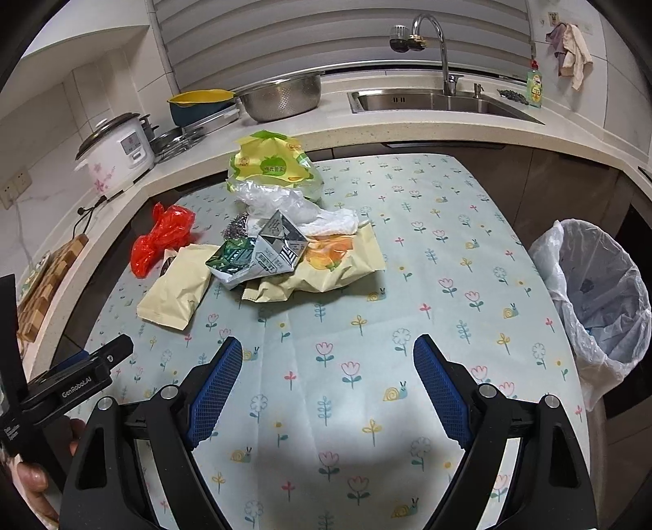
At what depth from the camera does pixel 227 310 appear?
0.268m

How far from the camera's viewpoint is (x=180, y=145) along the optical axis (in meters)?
0.661

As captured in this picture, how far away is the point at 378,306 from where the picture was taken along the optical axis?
0.235m

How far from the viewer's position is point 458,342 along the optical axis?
19.3 centimetres

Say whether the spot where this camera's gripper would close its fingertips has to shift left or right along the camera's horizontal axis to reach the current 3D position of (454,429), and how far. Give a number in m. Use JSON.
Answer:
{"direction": "right", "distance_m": 0.042}

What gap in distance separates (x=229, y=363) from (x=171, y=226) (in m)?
0.332

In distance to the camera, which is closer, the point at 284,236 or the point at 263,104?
the point at 284,236

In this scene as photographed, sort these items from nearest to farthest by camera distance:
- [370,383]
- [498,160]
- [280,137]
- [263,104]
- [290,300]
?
[370,383] → [290,300] → [280,137] → [498,160] → [263,104]

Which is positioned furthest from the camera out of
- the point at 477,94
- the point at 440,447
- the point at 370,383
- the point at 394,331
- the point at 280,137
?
the point at 477,94

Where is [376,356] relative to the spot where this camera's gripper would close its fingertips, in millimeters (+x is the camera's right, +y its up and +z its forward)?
(40, -33, 73)

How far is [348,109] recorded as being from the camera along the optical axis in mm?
551

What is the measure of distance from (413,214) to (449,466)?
0.290m

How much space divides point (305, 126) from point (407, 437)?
1.869 ft

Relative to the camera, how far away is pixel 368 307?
0.237 m

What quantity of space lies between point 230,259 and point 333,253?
0.114m

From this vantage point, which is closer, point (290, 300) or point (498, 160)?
point (290, 300)

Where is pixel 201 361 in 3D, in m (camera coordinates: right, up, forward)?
(-0.131, -0.091, 0.229)

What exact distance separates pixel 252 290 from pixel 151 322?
0.184 m

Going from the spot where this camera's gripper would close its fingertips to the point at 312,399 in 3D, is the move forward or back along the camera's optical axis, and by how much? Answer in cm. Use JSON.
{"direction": "forward", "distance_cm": 5.8}

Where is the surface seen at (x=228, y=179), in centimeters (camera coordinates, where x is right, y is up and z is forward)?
(-16.2, 15.4, 37.2)

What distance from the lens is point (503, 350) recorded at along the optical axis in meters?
0.176

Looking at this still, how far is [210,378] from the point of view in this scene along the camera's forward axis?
81 mm

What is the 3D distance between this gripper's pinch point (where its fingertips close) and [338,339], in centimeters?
9.5

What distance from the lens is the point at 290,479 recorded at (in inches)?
5.64

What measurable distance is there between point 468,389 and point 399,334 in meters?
0.141

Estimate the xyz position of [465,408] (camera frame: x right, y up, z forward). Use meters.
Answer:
(0.044, -0.043, 0.064)
